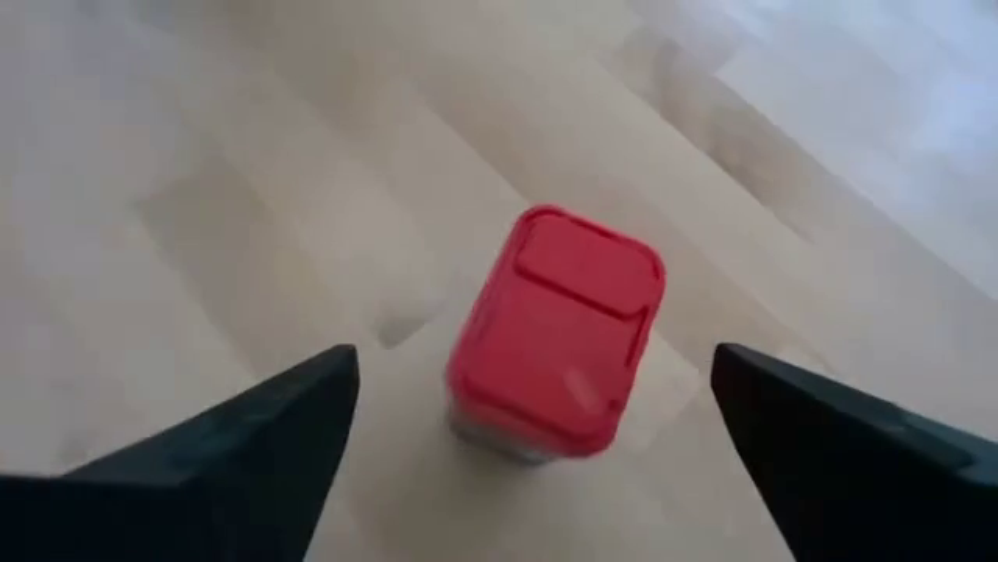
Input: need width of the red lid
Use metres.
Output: 0.05
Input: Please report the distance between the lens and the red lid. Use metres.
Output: 0.14
